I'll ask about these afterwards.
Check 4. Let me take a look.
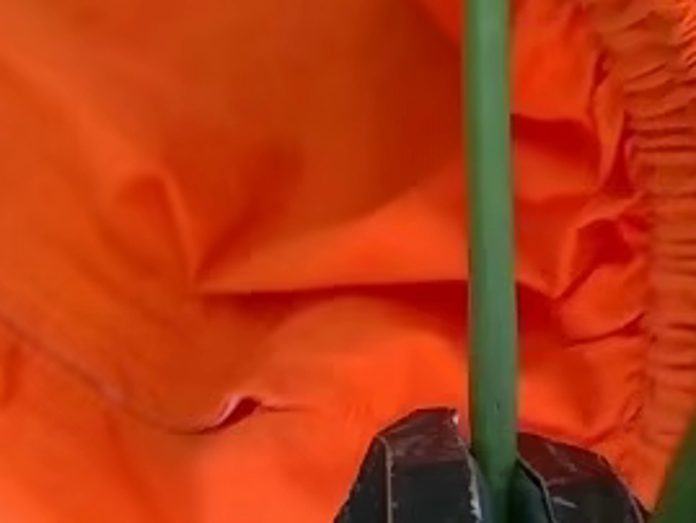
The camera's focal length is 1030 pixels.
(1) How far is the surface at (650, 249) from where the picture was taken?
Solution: 12.5cm
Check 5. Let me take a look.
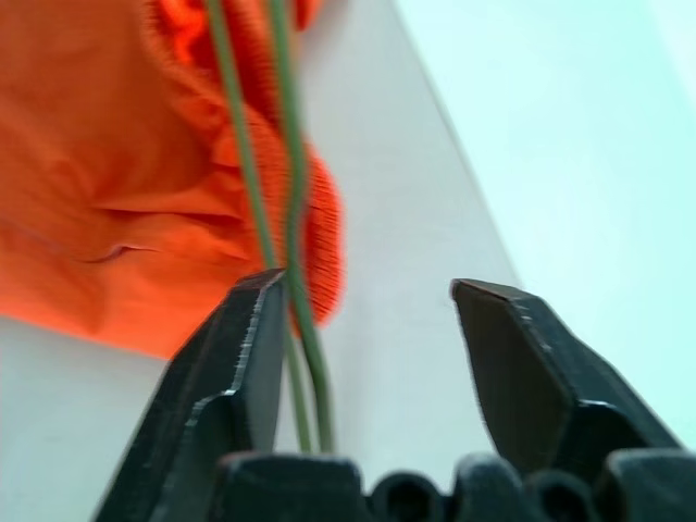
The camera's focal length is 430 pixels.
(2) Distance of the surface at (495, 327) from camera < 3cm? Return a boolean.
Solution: false
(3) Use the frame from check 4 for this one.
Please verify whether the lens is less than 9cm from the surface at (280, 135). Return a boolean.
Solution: false
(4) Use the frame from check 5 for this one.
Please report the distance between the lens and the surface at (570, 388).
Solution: 6.0cm
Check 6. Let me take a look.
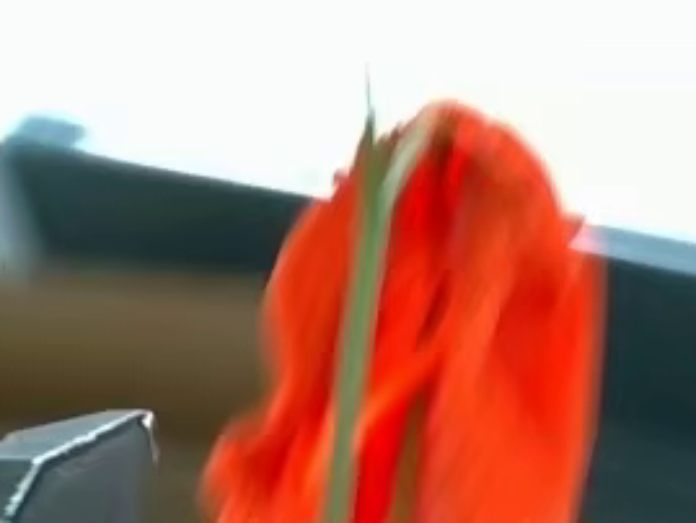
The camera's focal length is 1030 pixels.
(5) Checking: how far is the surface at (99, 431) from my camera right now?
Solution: 9.0cm
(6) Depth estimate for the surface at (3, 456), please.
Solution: 7.8cm
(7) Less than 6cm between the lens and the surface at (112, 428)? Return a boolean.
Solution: false
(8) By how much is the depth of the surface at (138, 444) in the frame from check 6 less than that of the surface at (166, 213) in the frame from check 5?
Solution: 8.7cm
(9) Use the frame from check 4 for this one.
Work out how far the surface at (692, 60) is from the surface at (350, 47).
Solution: 10.1cm
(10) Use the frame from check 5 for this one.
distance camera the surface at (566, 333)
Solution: 6.9cm
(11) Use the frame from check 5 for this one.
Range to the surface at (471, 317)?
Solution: 9.2cm
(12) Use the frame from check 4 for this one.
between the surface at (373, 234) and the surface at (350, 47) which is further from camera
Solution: the surface at (350, 47)
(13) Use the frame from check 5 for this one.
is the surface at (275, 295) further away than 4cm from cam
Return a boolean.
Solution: true
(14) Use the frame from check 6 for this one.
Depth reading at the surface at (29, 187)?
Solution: 102.6cm
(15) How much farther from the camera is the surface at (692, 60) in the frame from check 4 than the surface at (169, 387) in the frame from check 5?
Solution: 5.3cm
